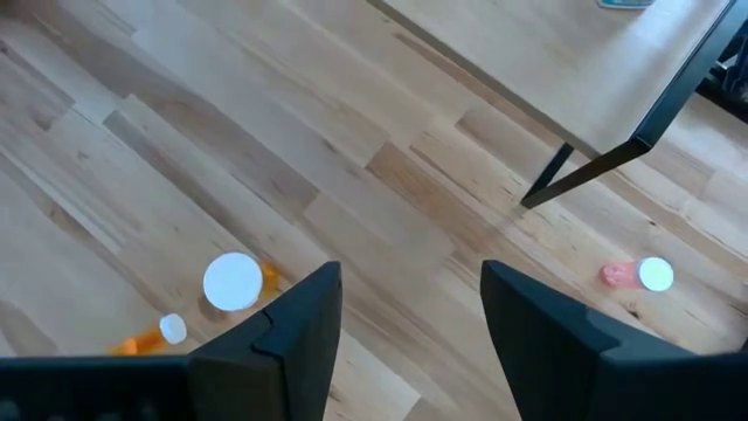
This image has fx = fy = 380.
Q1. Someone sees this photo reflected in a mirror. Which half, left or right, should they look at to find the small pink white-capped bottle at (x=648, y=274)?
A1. left

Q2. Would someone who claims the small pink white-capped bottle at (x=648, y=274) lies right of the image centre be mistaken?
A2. no

